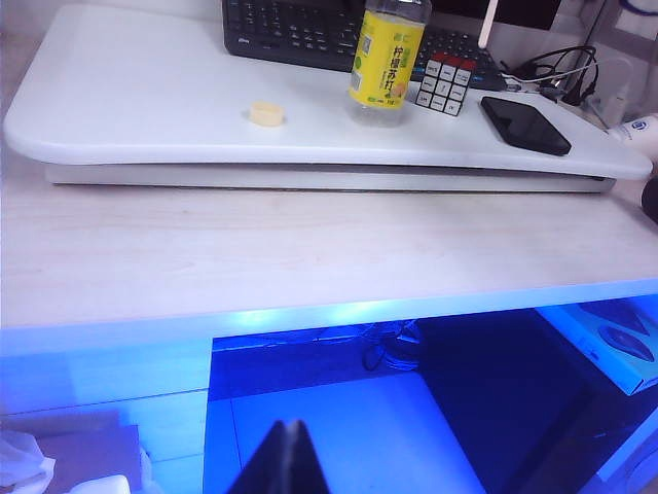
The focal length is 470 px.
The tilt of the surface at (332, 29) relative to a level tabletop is 14 degrees.
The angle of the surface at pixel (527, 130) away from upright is 89 degrees.
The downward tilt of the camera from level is 35 degrees.
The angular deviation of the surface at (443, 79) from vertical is 0 degrees.
